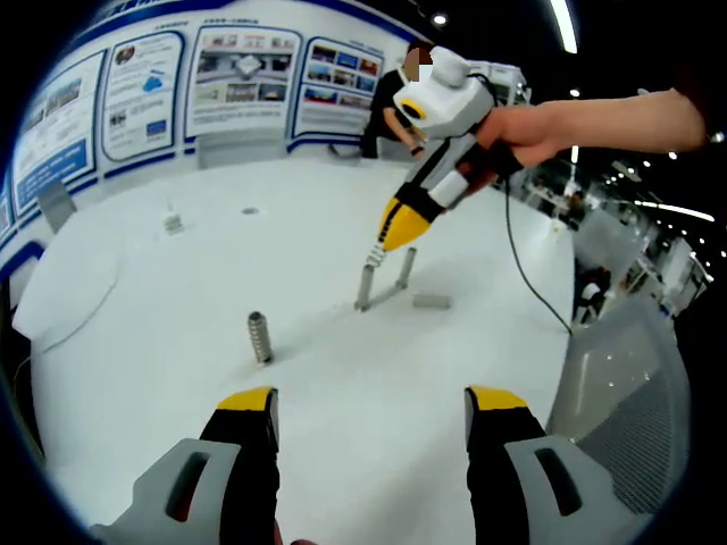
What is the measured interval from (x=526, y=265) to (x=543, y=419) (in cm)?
40.5

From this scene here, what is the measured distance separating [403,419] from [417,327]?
4.53 inches

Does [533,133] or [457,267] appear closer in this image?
[533,133]

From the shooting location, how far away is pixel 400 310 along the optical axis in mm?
291

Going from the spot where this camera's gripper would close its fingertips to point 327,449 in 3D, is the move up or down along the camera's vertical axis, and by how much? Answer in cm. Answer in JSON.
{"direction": "down", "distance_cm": 7.0}

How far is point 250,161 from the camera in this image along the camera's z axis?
2.895 ft

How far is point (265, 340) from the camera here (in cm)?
18.4

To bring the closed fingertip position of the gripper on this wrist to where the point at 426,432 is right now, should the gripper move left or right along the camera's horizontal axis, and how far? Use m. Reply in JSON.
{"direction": "right", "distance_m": 0.046}

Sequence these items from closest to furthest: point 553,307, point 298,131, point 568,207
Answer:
point 553,307
point 298,131
point 568,207

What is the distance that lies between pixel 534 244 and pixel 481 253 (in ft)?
1.101

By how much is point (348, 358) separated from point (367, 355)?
0.063 feet

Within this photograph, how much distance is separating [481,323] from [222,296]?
33.1cm

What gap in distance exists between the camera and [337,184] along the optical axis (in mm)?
699

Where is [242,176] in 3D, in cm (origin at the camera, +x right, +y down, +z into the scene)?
(-41.4, -33.7, 67.1)

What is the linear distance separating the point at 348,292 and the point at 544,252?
2.150ft

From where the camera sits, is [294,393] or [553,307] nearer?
[294,393]

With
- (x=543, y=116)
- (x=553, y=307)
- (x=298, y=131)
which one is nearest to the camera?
(x=543, y=116)

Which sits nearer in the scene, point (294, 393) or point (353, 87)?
point (294, 393)

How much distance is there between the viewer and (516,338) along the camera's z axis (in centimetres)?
27.7

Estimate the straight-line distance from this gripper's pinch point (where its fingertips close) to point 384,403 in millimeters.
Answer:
89

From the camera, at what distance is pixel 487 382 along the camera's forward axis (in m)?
0.218

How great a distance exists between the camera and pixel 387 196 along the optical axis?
0.673m

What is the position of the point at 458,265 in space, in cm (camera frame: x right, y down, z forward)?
(16.2, -2.4, 41.2)

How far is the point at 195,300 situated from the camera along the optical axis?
0.236m

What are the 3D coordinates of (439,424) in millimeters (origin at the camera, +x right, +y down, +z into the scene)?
(62, 127, 176)

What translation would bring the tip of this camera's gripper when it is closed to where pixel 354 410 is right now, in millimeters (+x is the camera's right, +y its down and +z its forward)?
(-14, 51, 64)

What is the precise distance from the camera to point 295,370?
0.200m
